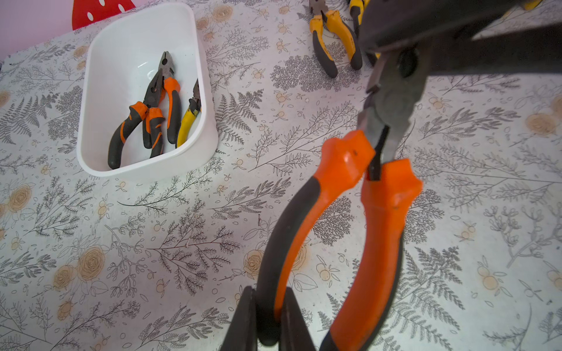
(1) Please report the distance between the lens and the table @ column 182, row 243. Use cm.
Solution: The camera is 23.6 cm from the table @ column 182, row 243.
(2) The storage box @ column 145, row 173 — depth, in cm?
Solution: 22.9 cm, roughly.
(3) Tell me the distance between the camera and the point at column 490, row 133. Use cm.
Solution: Approximately 21.9 cm.
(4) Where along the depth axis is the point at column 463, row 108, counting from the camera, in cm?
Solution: Maybe 23.1 cm.
